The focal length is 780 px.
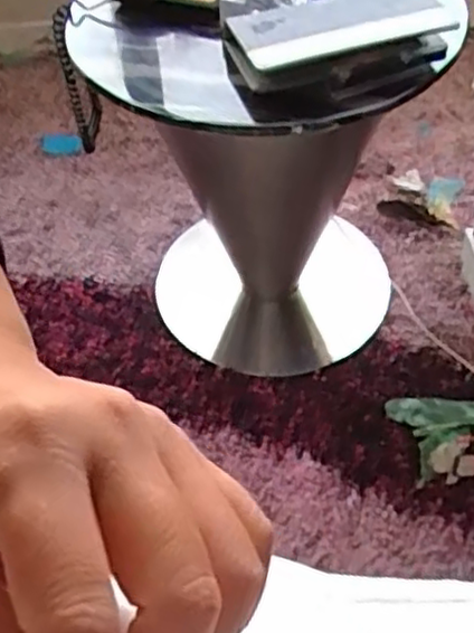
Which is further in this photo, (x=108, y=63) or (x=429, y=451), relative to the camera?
(x=429, y=451)

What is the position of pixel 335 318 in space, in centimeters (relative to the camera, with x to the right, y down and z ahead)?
(17.5, 0.1, 139.8)

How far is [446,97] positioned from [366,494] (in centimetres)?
86.0

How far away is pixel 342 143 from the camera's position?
2.819ft

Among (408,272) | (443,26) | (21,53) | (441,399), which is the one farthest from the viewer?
(21,53)

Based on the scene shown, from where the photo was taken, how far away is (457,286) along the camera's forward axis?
127.6cm

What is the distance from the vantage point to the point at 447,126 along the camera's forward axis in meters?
1.515

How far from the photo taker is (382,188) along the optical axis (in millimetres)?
1424

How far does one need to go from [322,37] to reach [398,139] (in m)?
0.755

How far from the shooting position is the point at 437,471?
1.074 meters

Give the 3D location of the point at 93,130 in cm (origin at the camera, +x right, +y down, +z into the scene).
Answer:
(-20.5, -26.5, 108.3)

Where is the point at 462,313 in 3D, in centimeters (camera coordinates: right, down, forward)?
(35.4, -0.7, 124.5)

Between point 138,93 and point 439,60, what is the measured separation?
1.096ft

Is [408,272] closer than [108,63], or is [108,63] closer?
[108,63]

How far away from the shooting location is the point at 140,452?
182 millimetres

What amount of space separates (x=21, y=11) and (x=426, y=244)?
1105 mm

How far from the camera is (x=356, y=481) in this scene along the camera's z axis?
3.610 ft

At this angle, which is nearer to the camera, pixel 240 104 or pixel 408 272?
pixel 240 104

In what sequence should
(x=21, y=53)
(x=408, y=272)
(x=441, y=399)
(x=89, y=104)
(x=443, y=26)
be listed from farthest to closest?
1. (x=21, y=53)
2. (x=408, y=272)
3. (x=441, y=399)
4. (x=89, y=104)
5. (x=443, y=26)

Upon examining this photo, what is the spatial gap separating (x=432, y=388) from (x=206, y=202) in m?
0.434

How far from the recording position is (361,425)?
114.1 centimetres

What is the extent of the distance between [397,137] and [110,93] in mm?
820

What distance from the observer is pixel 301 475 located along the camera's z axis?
110.9cm
